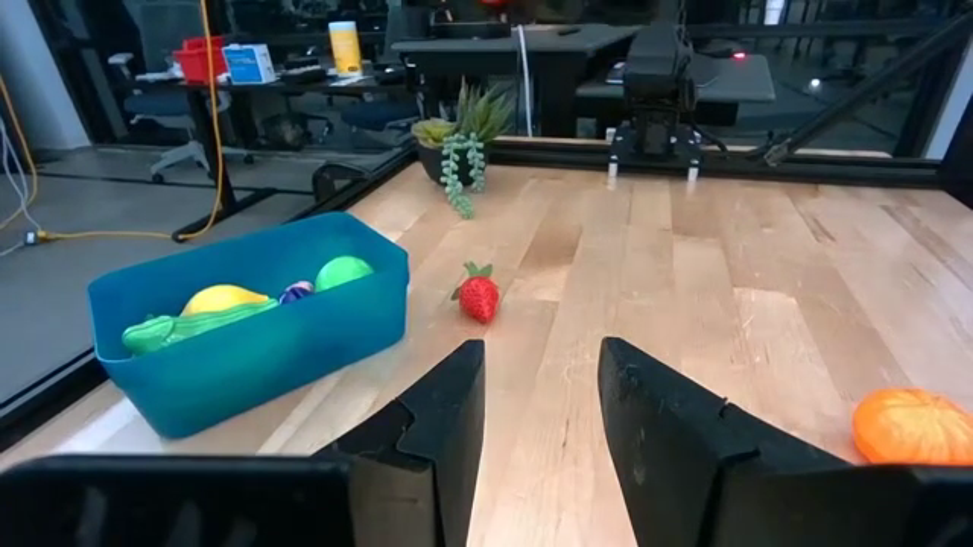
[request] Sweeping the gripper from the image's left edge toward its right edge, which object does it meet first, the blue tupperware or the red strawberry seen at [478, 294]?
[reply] The blue tupperware
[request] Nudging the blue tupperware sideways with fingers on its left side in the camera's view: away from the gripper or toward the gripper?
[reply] Toward the gripper
